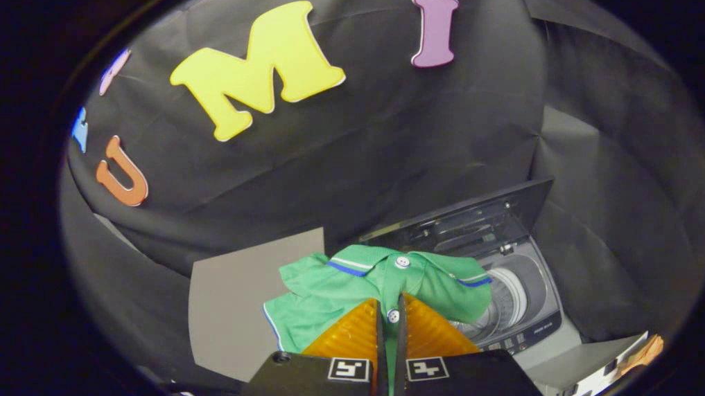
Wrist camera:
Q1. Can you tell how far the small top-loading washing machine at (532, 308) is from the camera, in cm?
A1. 31.3 cm.

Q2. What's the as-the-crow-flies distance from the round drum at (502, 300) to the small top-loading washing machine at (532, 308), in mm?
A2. 96 mm.

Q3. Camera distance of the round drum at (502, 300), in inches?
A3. 15.9 in.

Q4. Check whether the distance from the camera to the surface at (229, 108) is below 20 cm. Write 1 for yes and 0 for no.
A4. 0

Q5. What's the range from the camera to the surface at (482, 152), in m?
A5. 0.744 m.

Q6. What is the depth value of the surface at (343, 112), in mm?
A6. 547 mm.

